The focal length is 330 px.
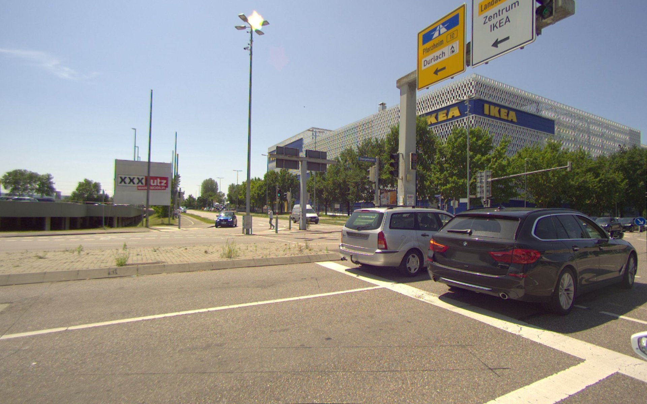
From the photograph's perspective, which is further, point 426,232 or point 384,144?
point 384,144

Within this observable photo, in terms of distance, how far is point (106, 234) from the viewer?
19286 millimetres

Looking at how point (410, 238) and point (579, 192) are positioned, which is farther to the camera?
point (579, 192)

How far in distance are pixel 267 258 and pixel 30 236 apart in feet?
56.3

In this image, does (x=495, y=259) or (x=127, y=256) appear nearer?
(x=495, y=259)

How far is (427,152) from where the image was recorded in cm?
6136

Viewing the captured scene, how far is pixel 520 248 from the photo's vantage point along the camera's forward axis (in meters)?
4.28

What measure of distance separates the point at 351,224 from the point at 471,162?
159ft

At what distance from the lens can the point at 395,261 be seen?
6.88 metres

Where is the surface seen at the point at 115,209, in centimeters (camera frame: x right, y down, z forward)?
(-2479, 53, 3915)

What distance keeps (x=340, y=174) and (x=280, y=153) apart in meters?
53.1

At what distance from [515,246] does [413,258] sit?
147cm

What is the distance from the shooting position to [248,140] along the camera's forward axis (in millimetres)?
23268

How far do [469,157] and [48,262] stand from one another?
54323 millimetres

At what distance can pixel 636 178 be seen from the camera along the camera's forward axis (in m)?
64.1

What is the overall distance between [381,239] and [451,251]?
7.19ft

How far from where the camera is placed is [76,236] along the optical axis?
18109 millimetres

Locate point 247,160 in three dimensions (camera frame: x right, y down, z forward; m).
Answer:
(-5.50, -2.97, 23.17)

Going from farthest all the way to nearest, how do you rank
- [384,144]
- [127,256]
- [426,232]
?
[384,144], [127,256], [426,232]

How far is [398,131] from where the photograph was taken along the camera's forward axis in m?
11.6

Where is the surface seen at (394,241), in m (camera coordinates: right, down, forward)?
(1.40, 0.74, 6.81)

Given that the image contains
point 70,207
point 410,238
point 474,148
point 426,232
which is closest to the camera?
point 426,232

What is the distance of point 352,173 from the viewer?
72.4m
